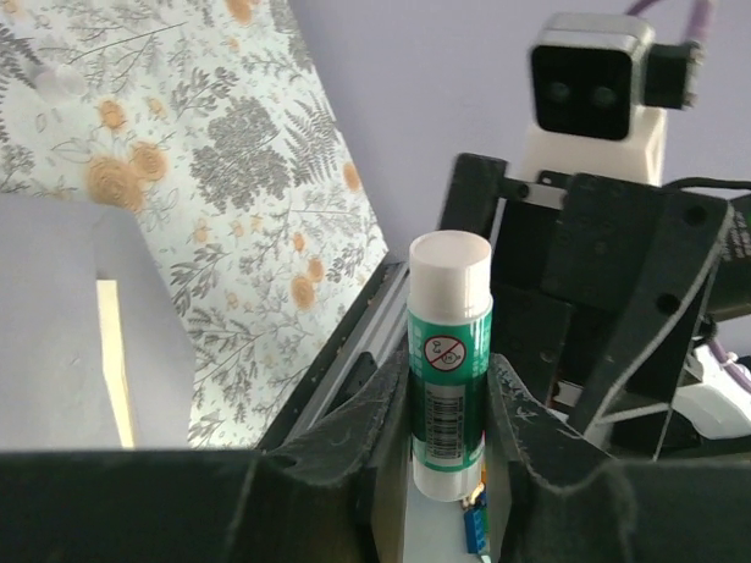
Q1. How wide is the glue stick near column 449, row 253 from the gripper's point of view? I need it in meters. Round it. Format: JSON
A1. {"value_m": 0.02}

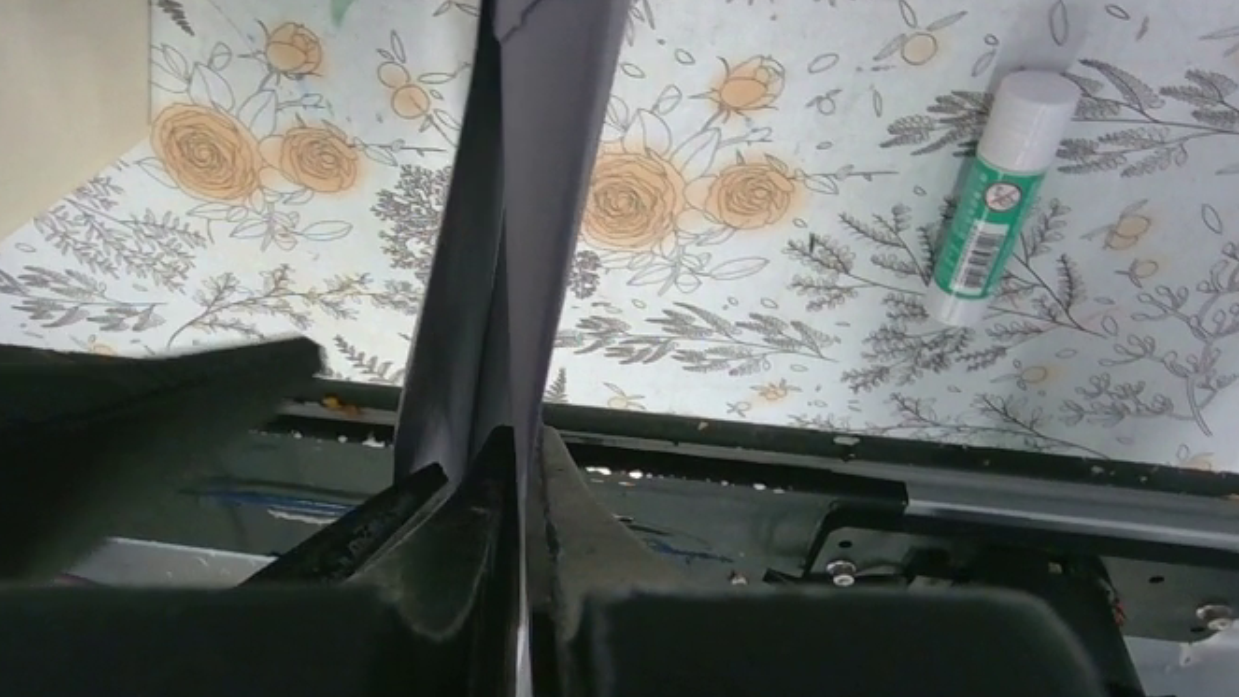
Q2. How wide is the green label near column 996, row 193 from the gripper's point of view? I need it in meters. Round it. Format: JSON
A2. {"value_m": 0.02}

